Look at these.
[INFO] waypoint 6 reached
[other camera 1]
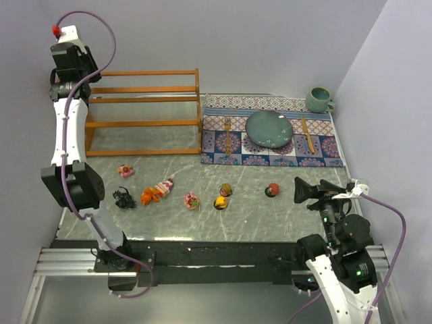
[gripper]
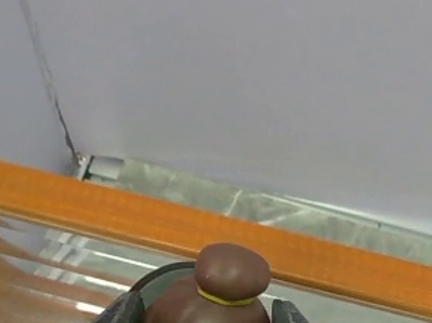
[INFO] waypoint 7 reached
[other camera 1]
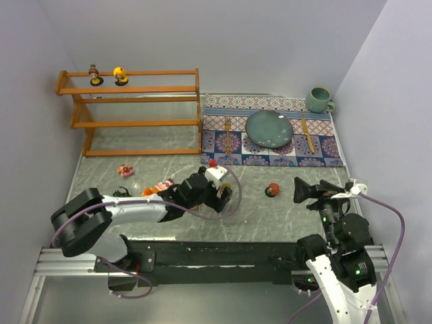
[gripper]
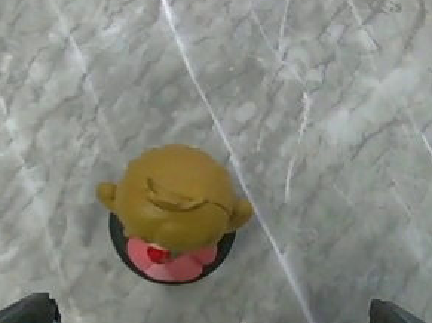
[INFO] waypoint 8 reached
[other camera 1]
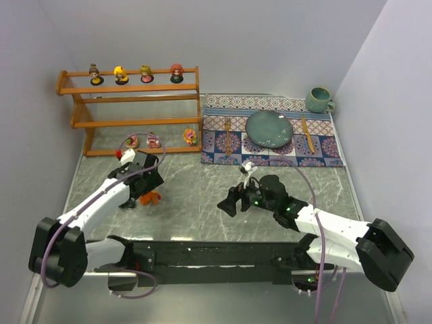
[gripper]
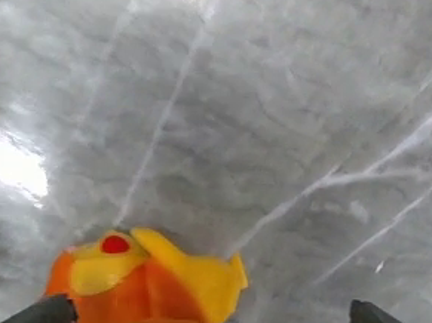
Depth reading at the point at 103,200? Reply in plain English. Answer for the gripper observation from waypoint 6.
From where the picture was taken, the point at 103,200 is about 21.8 centimetres away.

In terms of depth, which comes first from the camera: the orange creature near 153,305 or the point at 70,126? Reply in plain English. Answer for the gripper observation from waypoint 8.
Comparing how far the orange creature near 153,305 and the point at 70,126 are from the camera, the nearer is the orange creature near 153,305.

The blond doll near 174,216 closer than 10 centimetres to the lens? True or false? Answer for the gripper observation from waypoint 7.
False.

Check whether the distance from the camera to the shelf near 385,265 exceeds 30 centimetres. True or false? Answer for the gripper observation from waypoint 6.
False.

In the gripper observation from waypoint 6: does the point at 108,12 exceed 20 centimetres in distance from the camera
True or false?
True.

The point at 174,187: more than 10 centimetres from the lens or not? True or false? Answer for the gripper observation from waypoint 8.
True.

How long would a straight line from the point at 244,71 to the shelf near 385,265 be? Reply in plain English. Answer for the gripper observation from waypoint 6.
The point at 244,71 and the shelf near 385,265 sit about 24.5 centimetres from each other.

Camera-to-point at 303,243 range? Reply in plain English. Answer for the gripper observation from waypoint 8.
The camera sees the point at 303,243 at a depth of 20.0 centimetres.

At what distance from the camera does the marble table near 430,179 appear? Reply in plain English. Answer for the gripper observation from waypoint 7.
The image puts the marble table near 430,179 at a depth of 23.1 centimetres.

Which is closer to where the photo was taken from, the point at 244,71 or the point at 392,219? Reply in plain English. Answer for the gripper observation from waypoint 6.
Between the point at 244,71 and the point at 392,219, the one closer to the camera is the point at 244,71.

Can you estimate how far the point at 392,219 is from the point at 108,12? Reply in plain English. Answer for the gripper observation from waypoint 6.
Straight-line distance, the point at 108,12 to the point at 392,219: 32.0 centimetres.

